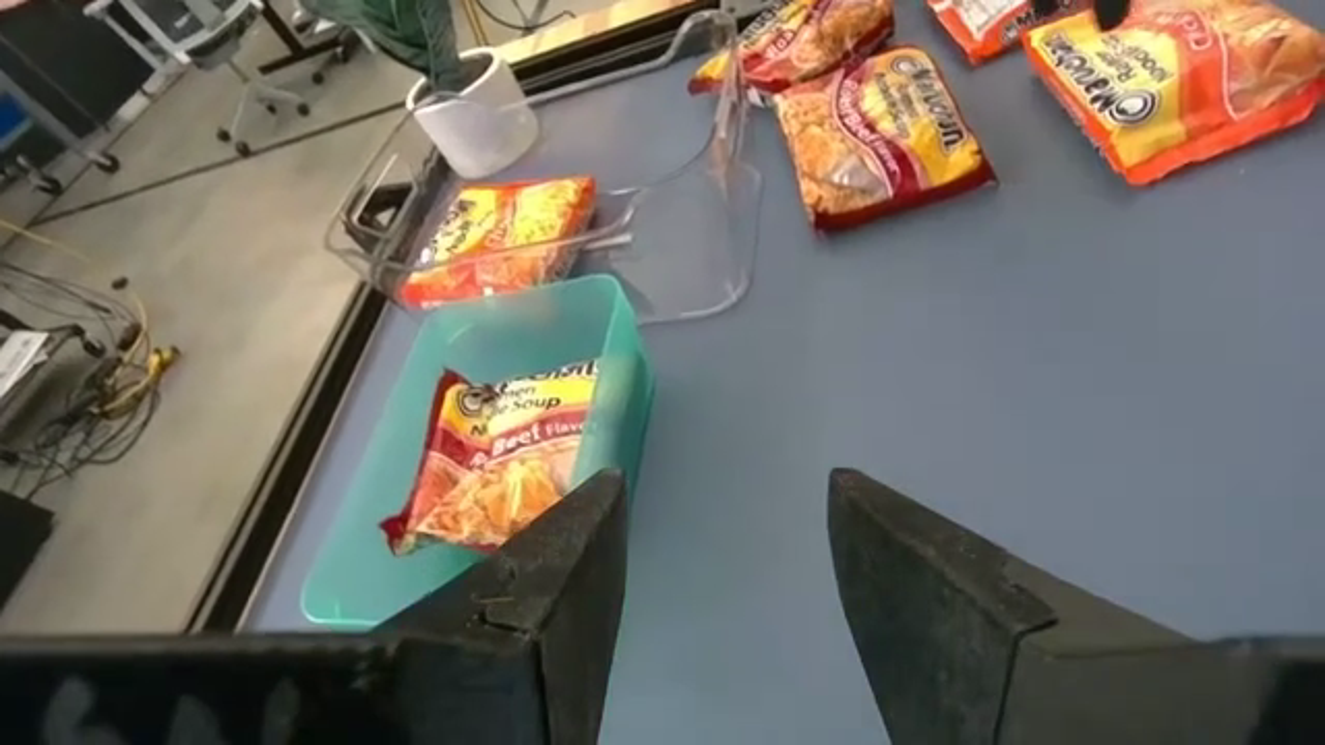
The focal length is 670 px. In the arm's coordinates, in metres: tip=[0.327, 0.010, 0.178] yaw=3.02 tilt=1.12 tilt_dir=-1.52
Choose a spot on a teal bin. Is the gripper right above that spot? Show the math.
Teal bin: pixel (340, 590)
Where the gripper would land: below the picture
Gap right in the picture ~ -0.218 m
Gap up in the picture ~ 0.074 m
Picture right, in the arm's axes = (cos(yaw), sin(yaw)) = (cos(3.02), sin(3.02)) = (-0.993, 0.121)
Picture up, in the arm's axes = (-sin(yaw), cos(yaw)) = (-0.121, -0.993)
Move = gap right * picture right + gap up * picture up = -0.218 * (-0.993, 0.121) + 0.074 * (-0.121, -0.993) = (0.208, -0.100) m
Target = tip + move = (0.327, 0.010) + (0.208, -0.100) = (0.535, -0.090) m
Distance to move = sqrt(0.208**2 + (-0.100)**2) = 0.231 m
Lined up (within 0.02 m)? 0.231 >= 0.02, so no
